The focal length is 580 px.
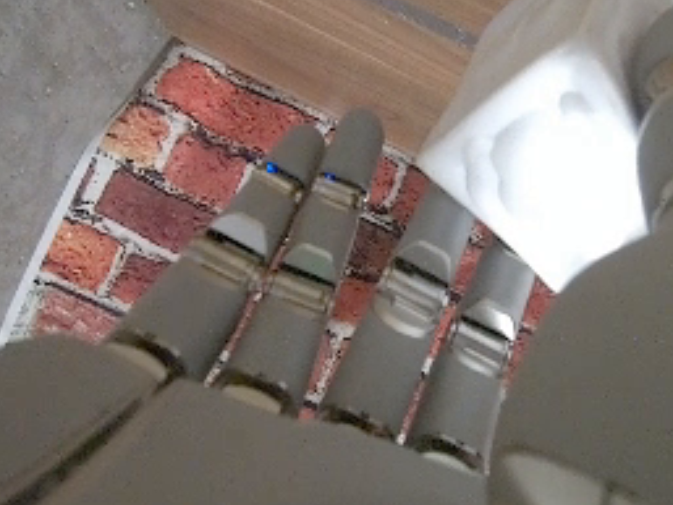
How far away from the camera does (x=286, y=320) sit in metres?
0.13

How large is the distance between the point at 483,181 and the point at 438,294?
28 mm

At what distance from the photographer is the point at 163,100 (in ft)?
2.25

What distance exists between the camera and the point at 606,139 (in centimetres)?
10.8

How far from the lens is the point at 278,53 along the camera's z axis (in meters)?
0.58

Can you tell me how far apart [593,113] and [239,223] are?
0.260 ft

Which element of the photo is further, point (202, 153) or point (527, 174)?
point (202, 153)

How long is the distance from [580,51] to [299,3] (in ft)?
1.30

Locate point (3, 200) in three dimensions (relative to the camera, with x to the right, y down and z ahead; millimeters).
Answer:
(-296, -42, 589)

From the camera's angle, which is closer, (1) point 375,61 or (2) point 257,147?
(1) point 375,61

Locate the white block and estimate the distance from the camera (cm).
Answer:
(572, 121), 10.9 cm

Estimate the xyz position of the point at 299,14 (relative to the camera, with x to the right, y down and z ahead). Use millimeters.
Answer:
(-24, -174, 482)

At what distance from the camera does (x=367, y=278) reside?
652 mm

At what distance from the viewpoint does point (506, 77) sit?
11.7cm

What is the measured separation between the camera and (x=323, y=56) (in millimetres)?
527

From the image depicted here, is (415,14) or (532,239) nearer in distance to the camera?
(532,239)

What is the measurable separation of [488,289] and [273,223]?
0.184 ft

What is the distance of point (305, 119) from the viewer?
0.68m
